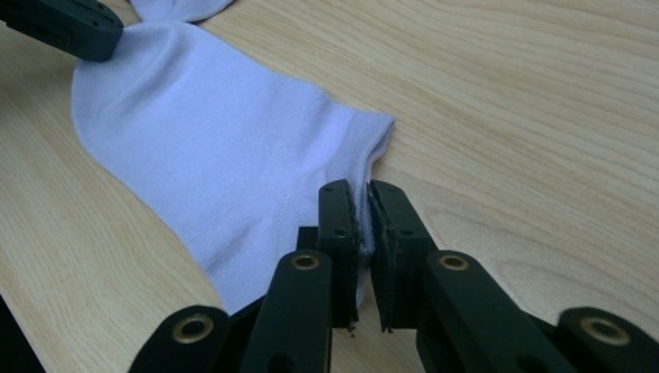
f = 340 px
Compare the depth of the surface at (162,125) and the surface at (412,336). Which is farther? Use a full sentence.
Of the surface at (162,125) and the surface at (412,336), the one sitting further away is the surface at (162,125).
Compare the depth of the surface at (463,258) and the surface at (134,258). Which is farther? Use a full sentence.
Of the surface at (463,258) and the surface at (134,258), the one sitting further away is the surface at (134,258).
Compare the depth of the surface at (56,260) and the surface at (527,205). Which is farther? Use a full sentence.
Of the surface at (56,260) and the surface at (527,205), the one sitting further away is the surface at (56,260).
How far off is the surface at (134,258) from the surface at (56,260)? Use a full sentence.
Going straight from the surface at (56,260) to the surface at (134,258) covers 37mm.
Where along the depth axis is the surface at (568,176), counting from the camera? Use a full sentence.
From the viewpoint of this photo, the surface at (568,176) is 119mm away.
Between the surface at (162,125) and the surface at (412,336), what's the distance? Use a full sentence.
Measured point to point, the surface at (162,125) and the surface at (412,336) are 136mm apart.
